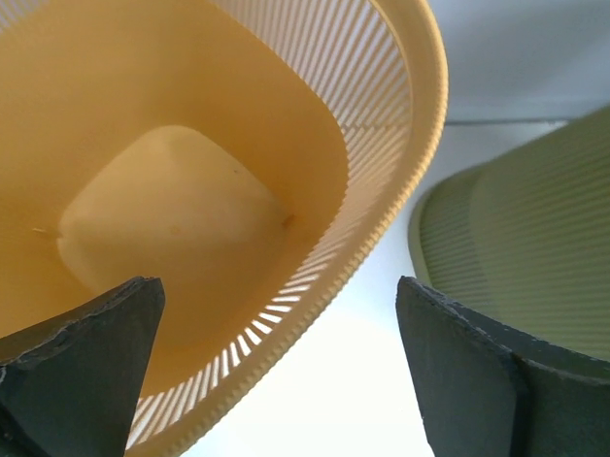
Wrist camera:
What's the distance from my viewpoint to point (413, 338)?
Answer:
Roughly 13.1 cm
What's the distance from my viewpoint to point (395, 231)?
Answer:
Roughly 48.0 cm
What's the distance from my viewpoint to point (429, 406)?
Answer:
Roughly 11.7 cm
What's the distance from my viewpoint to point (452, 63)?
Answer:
Roughly 42.1 cm
